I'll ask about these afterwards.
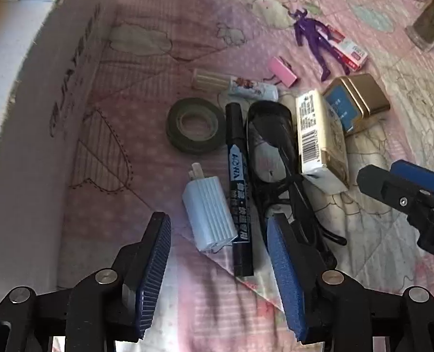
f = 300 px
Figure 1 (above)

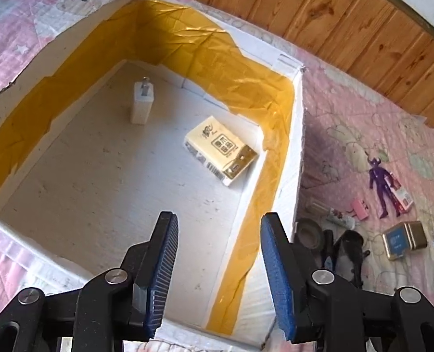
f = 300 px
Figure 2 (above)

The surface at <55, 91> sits 23.7cm from the camera.
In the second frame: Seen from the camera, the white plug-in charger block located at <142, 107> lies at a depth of 30.5cm.
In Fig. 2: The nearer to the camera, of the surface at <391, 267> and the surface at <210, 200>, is the surface at <210, 200>.
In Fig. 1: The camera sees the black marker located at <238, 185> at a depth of 21.0cm.
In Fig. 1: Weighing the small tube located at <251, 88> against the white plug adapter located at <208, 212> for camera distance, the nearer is the white plug adapter.
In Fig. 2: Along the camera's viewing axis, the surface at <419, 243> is 33.6cm out.
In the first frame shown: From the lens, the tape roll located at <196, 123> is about 23.0cm away.
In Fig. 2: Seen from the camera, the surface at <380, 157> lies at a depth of 47.9cm.
